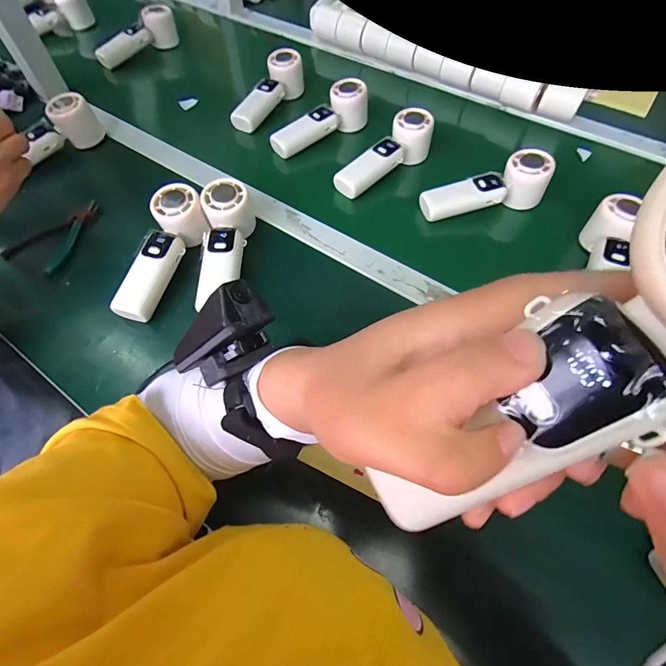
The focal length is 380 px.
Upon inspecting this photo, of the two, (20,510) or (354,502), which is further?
(354,502)

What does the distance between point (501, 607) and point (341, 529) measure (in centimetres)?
17.1

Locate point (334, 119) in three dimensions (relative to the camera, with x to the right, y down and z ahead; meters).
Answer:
(0.002, -0.320, 0.565)

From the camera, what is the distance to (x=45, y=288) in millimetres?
448

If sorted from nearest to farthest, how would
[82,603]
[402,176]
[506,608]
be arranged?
[82,603]
[506,608]
[402,176]

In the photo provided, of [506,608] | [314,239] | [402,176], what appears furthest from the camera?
[402,176]

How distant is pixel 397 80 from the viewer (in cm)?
70.7

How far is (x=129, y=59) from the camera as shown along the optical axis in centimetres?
72.3

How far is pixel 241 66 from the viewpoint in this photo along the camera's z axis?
2.992 feet

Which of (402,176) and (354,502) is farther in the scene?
(402,176)

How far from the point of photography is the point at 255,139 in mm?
620

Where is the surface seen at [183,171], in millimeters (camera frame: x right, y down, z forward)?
(-280, -301, 704)

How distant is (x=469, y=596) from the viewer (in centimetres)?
38.3

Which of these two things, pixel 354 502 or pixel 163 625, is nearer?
pixel 163 625

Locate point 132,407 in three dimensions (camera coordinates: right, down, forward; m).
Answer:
(-0.130, 0.048, 0.244)

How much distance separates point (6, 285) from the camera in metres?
0.404

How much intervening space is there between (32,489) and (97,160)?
1.931ft

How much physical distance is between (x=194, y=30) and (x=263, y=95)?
1.892ft

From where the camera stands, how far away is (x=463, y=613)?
0.381 m

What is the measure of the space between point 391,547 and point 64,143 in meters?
0.701

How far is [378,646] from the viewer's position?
198mm

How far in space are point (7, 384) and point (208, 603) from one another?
598 millimetres

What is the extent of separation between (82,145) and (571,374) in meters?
0.698
